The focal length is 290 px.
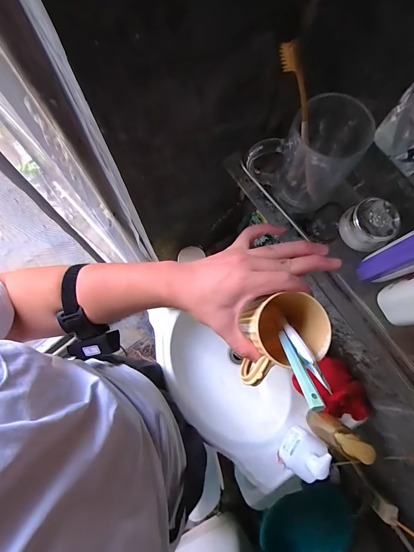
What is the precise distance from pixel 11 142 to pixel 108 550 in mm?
581

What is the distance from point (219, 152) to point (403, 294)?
0.325 metres

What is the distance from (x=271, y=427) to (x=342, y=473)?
35.12 inches

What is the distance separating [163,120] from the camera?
0.351 meters

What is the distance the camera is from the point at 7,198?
178.5 centimetres

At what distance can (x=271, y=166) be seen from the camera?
0.388 meters

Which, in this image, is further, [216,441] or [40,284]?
[216,441]

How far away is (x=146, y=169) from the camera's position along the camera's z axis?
400 millimetres

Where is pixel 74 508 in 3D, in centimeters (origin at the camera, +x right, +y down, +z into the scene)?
(-10.8, 18.9, 24.3)

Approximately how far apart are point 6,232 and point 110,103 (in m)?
1.994

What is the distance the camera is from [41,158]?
0.515 meters

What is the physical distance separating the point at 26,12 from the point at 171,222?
13.65 inches

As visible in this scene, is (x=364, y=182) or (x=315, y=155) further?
(x=364, y=182)

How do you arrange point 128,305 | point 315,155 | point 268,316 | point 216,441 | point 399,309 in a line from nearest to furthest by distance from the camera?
point 315,155 < point 399,309 < point 128,305 < point 268,316 < point 216,441

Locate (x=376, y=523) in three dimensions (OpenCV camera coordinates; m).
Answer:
(0.727, 1.060, 1.287)

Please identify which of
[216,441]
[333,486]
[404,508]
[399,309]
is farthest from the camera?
[333,486]

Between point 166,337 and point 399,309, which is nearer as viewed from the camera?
point 399,309

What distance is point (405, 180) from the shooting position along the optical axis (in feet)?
1.101

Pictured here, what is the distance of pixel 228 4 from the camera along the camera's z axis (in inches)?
10.45

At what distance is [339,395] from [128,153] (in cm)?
70.5

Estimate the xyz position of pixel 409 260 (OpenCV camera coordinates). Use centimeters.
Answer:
(18.9, -1.5, 27.4)

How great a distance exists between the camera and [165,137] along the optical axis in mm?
375

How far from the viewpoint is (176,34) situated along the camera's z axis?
28.3 centimetres
